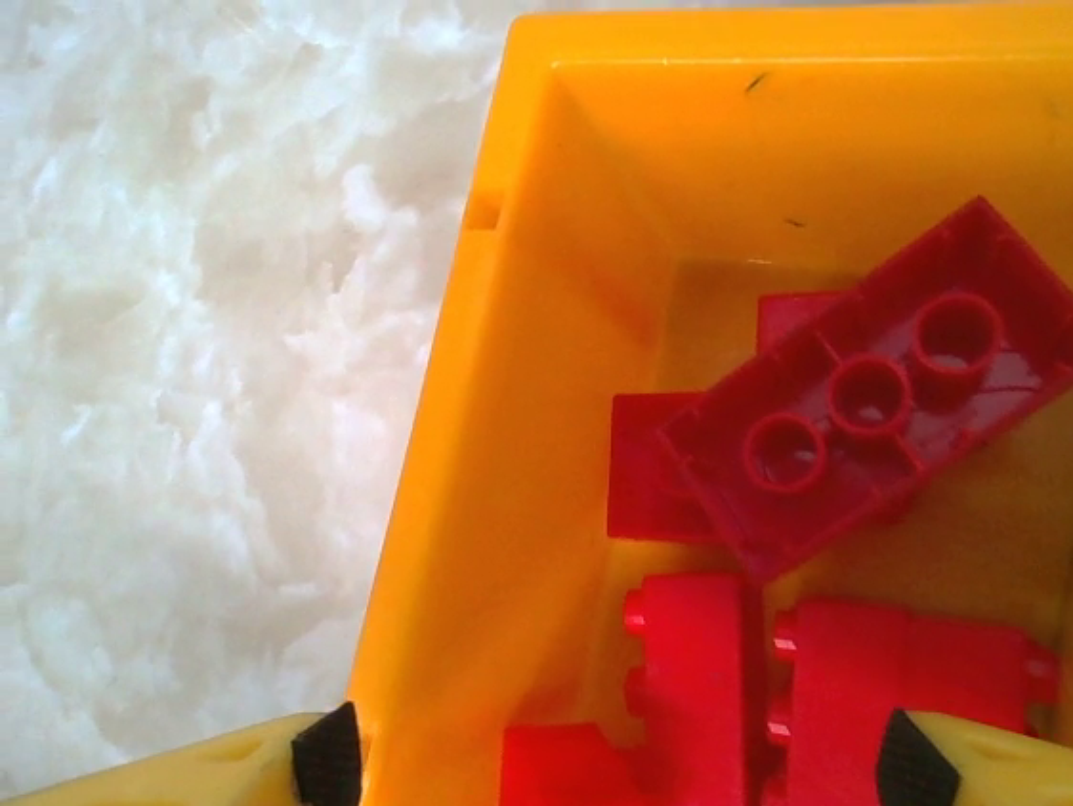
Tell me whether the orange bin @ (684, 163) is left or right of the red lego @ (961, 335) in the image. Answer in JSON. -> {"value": "left"}
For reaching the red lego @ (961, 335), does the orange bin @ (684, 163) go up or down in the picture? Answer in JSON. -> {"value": "down"}
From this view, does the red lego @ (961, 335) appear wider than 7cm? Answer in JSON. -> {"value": false}
